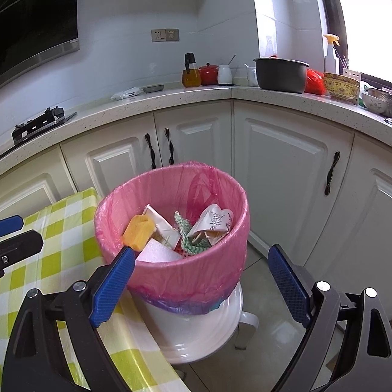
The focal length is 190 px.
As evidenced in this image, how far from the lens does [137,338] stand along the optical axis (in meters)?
0.198

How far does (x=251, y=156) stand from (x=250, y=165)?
0.041 m

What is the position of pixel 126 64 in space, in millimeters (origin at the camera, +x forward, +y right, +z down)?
(803, -397, -738)

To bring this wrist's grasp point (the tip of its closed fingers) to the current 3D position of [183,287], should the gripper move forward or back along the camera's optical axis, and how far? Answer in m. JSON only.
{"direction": "forward", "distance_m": 0.086}

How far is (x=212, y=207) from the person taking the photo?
0.316m

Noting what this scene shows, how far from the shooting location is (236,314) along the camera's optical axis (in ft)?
1.028

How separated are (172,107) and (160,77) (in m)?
0.612

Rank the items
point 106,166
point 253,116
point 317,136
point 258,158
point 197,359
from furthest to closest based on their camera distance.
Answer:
point 258,158, point 253,116, point 106,166, point 317,136, point 197,359

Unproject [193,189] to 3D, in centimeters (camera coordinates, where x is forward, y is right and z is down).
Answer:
(38.6, -0.5, -1.3)

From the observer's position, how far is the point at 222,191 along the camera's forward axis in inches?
13.40

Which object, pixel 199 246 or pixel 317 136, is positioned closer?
pixel 199 246

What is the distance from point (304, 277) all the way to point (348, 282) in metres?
0.585

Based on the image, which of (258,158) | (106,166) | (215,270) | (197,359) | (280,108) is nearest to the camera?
(215,270)

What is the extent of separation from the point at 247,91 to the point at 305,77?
0.199 metres

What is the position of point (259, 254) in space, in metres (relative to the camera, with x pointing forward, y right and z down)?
(0.934, 0.342, 0.318)

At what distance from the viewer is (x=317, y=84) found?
1.681 ft

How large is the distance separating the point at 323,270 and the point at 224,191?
0.494 m

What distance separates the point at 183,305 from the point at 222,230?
130mm

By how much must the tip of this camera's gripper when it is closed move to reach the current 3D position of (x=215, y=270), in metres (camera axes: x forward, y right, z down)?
(0.087, 0.019, 0.053)

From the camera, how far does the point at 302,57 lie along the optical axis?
2.262 ft

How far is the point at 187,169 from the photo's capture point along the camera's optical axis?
0.366m

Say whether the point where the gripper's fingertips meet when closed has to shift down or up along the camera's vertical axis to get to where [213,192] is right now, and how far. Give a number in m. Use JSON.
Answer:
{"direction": "up", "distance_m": 0.046}

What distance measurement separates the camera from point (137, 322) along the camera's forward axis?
23.1cm

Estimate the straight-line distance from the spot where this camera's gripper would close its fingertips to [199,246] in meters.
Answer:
0.176

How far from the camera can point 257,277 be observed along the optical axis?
2.716 feet

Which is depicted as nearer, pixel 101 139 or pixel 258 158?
pixel 101 139

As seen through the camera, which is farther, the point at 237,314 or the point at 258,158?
the point at 258,158
